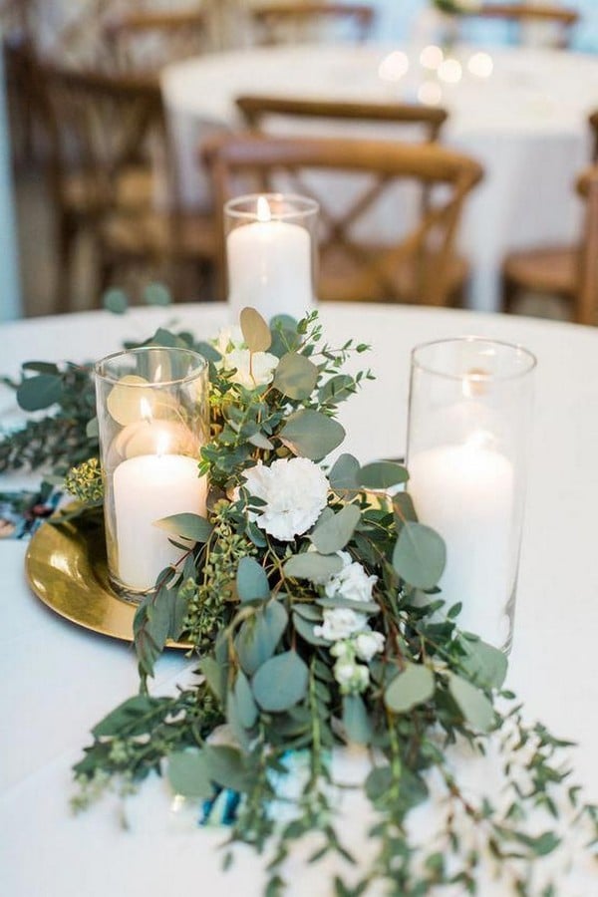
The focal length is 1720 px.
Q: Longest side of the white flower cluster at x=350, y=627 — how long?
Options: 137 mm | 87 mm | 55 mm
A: 87 mm
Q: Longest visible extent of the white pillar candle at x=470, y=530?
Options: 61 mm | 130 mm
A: 130 mm
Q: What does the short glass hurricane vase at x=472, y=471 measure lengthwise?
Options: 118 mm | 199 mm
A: 199 mm
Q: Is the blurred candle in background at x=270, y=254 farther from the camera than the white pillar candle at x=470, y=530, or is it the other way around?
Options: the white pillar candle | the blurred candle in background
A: the blurred candle in background
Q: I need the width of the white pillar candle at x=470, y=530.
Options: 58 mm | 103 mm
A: 58 mm
